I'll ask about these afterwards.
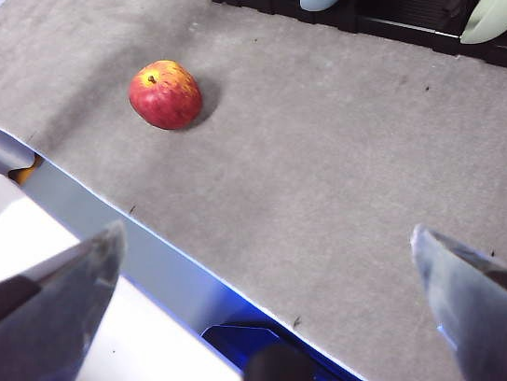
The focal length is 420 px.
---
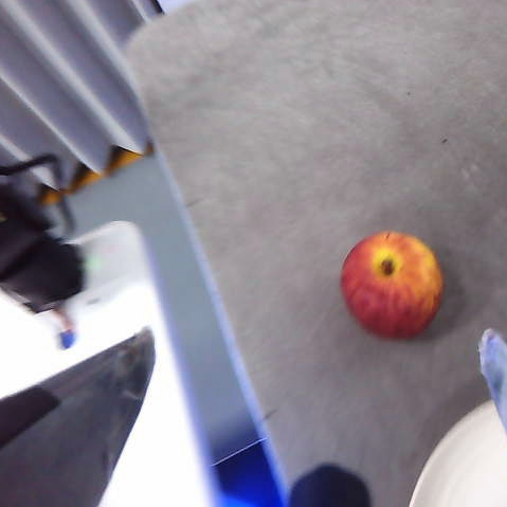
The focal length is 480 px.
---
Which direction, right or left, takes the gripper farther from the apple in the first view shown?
right

